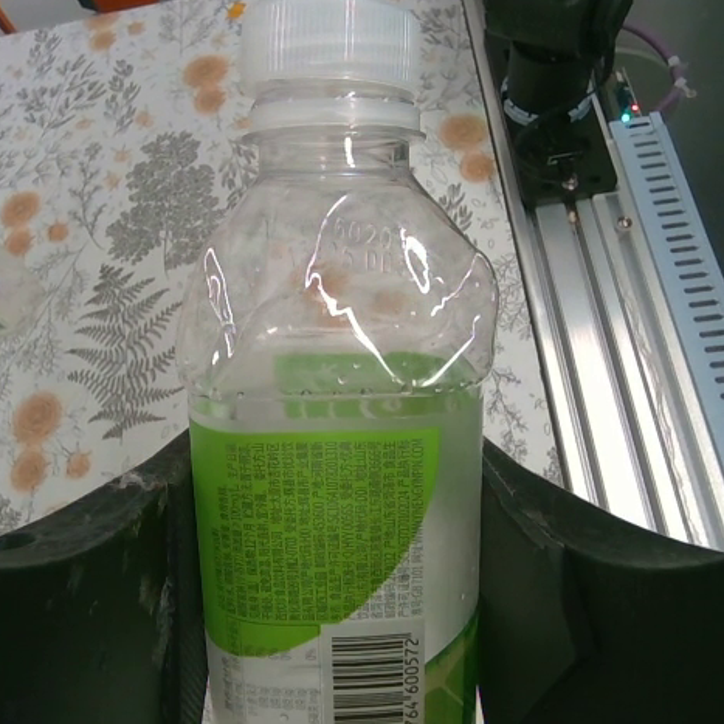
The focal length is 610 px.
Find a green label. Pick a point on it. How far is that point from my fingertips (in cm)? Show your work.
Where the fingertips would meet: at (338, 429), depth ~ 14.9 cm
Green label: at (310, 515), depth ~ 9.3 cm
Ahead = object depth - fingertip depth = 9.3 - 14.9 = -5.6 cm
Right of the fingertips ~ -0.5 cm
Down from the fingertips ~ 0.6 cm
Distance = sqrt(ahead**2 + right**2 + down**2) = sqrt((-5.6)**2 + (-0.5)**2 + 0.6**2) = 5.7 cm
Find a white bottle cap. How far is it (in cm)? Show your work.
Position in the image: (299, 34)
Edges: (240, 61), (419, 59)
Size in pixels = sqrt((419 - 240)**2 + (61 - 59)**2) = 179 px
True size ~ 3.1 cm
Distance = focal length * true size / size in pixels = 610 * 3.1 / 179 = 10.6 cm
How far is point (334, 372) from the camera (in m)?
0.091
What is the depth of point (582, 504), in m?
0.092
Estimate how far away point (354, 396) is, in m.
0.091
